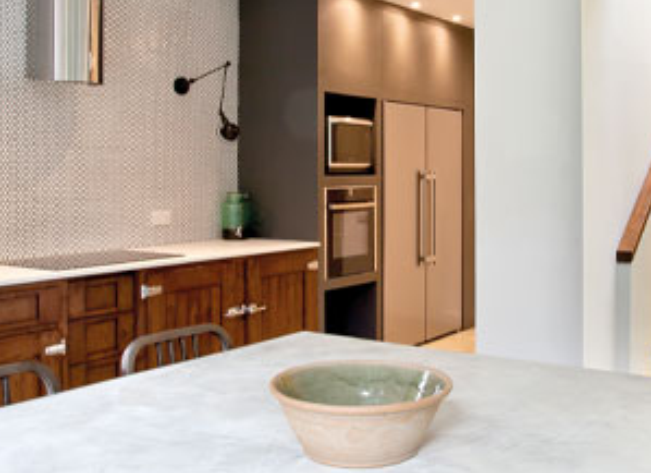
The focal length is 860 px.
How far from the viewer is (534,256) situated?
11.8ft

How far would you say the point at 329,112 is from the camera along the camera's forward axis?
5.21m

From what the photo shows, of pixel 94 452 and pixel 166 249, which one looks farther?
pixel 166 249

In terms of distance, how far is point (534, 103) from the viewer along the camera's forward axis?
3.57 meters

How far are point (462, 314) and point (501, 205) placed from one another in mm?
2786

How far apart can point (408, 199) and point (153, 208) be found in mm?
1727

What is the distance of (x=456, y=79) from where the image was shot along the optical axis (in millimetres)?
6206

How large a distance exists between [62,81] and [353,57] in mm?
1780

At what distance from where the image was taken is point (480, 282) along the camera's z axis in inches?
148

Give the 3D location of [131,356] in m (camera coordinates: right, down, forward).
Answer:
(-0.49, 0.30, 2.28)

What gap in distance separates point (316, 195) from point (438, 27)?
5.89 feet

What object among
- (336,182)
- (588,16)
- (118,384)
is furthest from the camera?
(336,182)

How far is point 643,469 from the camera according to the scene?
140 centimetres

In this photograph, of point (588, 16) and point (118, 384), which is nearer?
point (118, 384)

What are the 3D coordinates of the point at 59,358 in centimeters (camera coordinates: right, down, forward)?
(-108, 49, 370)

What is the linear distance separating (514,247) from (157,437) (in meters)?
2.34

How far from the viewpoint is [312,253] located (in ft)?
16.3

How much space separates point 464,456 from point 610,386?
0.63 metres

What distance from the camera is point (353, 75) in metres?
5.17

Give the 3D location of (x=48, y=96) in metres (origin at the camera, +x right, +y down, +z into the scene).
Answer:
(-1.34, -0.69, 4.28)

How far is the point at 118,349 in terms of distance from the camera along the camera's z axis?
155 inches

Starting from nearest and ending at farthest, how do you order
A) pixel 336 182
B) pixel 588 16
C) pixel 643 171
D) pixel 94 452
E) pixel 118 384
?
pixel 94 452, pixel 118 384, pixel 588 16, pixel 643 171, pixel 336 182

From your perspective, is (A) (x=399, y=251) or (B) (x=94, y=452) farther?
(A) (x=399, y=251)
